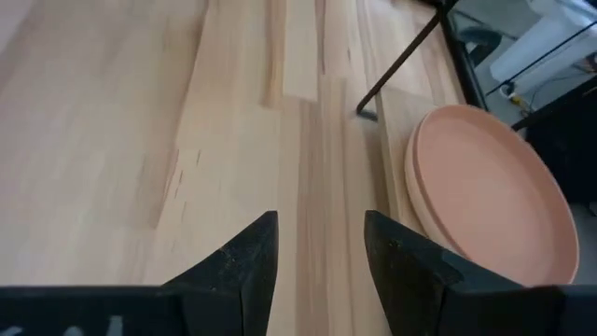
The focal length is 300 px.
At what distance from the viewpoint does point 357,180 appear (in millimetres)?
313

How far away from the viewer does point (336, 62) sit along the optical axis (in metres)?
0.388

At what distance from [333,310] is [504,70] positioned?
2731 mm

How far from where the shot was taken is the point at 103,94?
251 millimetres

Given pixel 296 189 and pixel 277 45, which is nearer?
pixel 296 189

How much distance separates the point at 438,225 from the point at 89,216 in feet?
0.837

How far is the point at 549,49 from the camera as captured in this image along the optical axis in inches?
79.79

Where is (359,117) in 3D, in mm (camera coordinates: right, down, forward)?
(71, -61, 358)

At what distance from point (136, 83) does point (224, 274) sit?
26.1 centimetres

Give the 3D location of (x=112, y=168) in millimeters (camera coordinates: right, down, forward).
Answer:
(-141, -1, 228)

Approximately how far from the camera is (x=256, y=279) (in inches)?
2.86

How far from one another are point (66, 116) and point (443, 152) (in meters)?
0.330

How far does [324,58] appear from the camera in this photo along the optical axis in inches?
15.04

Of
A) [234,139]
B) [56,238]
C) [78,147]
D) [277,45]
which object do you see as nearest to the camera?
[56,238]

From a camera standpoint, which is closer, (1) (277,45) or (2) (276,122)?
(2) (276,122)

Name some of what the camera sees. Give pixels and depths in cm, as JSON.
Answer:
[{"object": "tan plate", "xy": [490, 195], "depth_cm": 30.6}]

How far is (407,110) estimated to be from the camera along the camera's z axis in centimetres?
32.2

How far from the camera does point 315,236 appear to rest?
0.875 feet
